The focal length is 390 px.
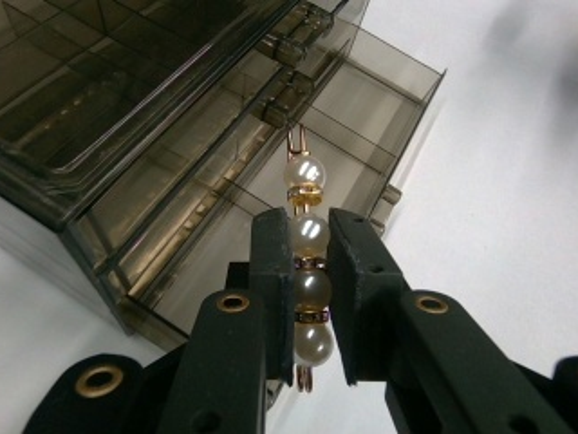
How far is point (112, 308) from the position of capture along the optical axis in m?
0.134

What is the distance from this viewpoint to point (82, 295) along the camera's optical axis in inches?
5.80

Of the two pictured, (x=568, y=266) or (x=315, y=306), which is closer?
(x=315, y=306)

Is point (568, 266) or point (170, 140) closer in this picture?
point (170, 140)

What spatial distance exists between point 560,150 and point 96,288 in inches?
12.23

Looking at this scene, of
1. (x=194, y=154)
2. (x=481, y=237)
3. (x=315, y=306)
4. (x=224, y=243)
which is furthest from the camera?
(x=481, y=237)

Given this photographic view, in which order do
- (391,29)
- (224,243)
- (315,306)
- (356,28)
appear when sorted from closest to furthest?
(315,306), (224,243), (356,28), (391,29)

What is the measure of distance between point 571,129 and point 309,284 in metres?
0.301

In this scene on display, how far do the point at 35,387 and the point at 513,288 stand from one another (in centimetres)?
24.2

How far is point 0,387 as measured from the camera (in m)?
0.153

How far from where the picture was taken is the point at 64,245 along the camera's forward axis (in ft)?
0.290

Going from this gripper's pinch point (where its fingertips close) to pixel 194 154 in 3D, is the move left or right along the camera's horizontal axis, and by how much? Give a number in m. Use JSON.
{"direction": "left", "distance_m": 0.037}

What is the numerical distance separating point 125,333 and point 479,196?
0.217 m

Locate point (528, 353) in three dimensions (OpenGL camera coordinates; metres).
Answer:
(0.124, -0.071, -0.208)

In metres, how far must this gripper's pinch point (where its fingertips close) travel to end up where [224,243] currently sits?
0.095

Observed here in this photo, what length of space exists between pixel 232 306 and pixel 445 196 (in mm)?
207

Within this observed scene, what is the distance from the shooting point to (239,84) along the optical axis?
0.136 meters

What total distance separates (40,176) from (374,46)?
9.15 inches

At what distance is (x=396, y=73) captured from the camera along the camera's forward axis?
0.876 ft

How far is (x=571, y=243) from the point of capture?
248 millimetres

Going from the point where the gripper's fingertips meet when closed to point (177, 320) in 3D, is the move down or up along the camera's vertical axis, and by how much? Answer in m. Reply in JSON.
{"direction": "down", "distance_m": 0.040}

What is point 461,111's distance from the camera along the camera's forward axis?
0.284 meters

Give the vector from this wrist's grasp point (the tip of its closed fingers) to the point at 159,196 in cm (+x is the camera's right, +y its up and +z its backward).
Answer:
(-4.6, 1.4, -1.0)

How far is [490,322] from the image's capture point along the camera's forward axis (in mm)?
211

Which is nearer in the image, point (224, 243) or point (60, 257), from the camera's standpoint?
point (60, 257)

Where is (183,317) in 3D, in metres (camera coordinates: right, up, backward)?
(-0.049, -0.047, -0.180)

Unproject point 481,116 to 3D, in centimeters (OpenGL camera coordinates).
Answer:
(13.8, 7.2, -28.6)
